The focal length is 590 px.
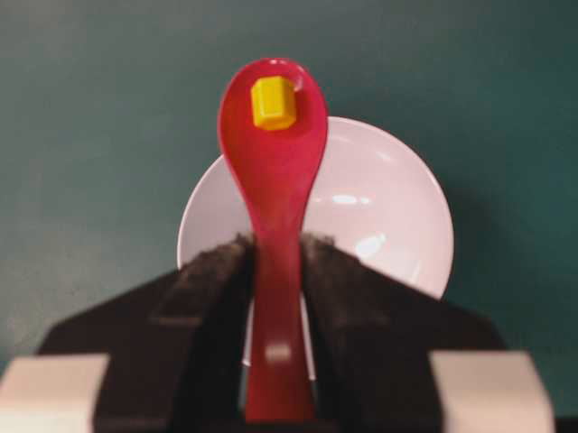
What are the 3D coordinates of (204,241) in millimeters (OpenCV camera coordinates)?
(-48, 10, 346)

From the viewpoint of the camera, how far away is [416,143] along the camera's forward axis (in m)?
0.393

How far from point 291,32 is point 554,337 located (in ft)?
0.918

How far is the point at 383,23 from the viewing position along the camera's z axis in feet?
1.414

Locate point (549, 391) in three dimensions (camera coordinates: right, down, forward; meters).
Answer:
(0.148, 0.093, 0.328)

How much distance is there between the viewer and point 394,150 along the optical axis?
1.087ft

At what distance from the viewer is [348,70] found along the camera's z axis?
42.2cm

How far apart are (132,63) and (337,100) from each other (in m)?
0.168

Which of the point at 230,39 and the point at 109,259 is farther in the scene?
the point at 230,39

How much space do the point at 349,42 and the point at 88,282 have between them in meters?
0.253

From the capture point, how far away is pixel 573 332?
1.100 feet

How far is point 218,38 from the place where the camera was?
1.488 feet

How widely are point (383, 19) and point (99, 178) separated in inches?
9.40

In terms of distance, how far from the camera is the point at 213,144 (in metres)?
0.421

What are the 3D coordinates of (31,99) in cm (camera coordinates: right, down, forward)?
(-20.2, -9.9, 46.5)

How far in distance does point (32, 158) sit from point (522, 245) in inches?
13.88

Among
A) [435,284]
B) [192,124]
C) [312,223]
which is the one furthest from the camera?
[192,124]

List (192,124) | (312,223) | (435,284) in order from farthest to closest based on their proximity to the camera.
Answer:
(192,124), (312,223), (435,284)

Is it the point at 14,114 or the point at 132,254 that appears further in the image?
the point at 14,114

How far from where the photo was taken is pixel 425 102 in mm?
402

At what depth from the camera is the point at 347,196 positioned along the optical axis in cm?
37.8

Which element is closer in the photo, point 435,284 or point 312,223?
point 435,284

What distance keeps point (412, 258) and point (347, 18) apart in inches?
7.97
